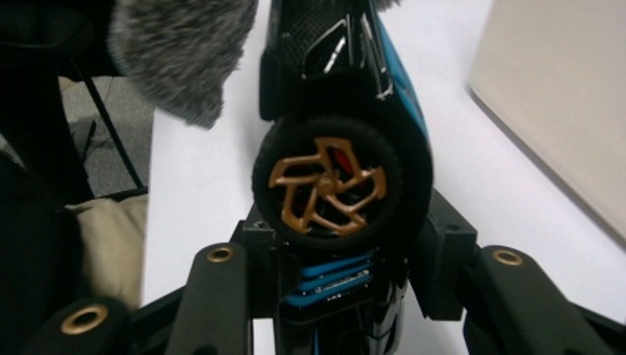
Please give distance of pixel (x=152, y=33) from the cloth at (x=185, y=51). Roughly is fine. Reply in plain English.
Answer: About 12 millimetres, straight-line.
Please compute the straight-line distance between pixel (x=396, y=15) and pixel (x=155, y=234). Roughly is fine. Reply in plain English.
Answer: I get 380 millimetres.
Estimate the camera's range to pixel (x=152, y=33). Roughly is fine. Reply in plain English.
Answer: It's roughly 104 millimetres from the lens.
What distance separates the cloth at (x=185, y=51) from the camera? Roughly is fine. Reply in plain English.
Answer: About 112 millimetres from the camera.
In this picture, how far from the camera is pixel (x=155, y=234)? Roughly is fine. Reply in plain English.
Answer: Maybe 205 millimetres.
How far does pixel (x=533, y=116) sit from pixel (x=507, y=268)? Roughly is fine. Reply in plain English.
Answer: Close to 215 millimetres.
